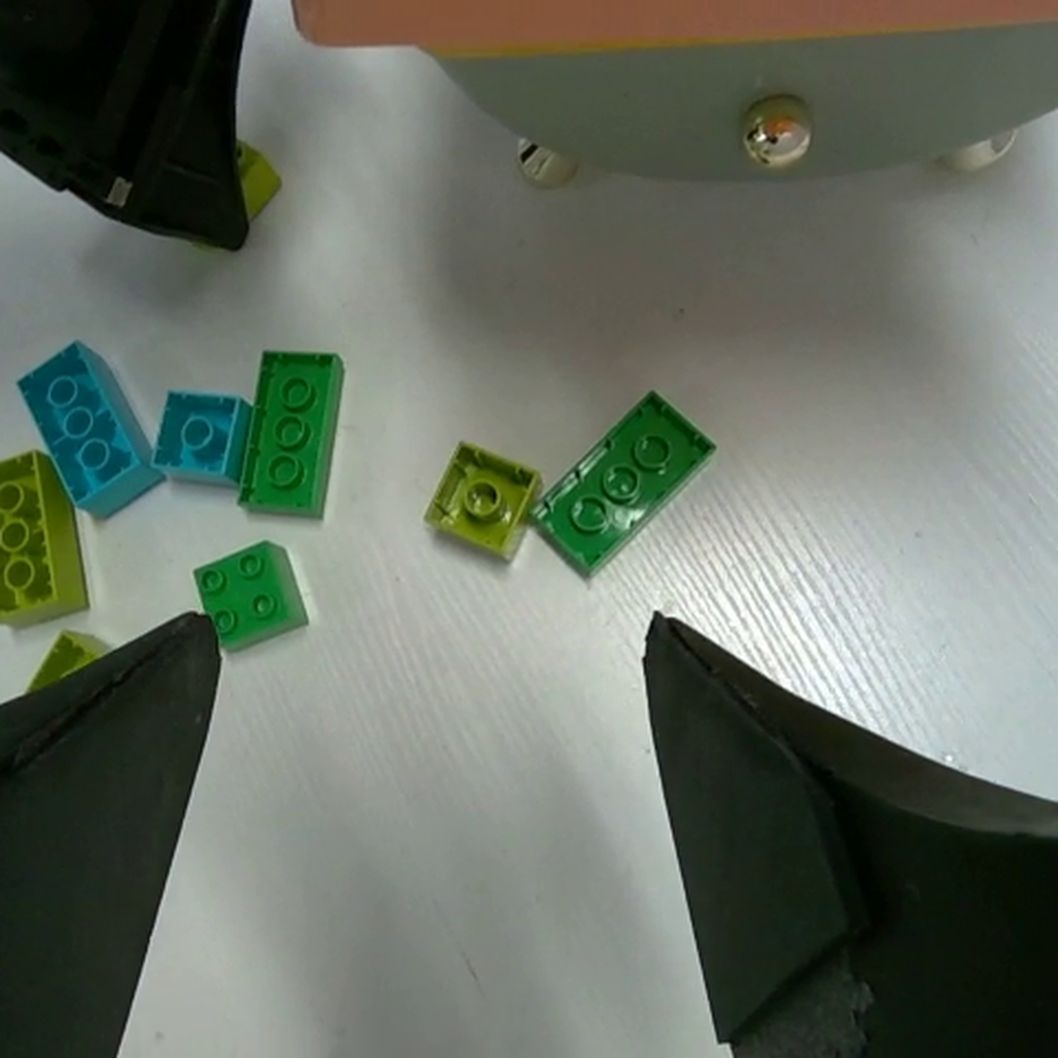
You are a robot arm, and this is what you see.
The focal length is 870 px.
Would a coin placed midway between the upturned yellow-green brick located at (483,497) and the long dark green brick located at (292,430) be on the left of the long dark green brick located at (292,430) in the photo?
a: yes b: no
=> b
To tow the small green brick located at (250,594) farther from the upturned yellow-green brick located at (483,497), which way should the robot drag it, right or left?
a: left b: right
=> a
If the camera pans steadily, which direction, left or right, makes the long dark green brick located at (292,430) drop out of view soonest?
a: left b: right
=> b
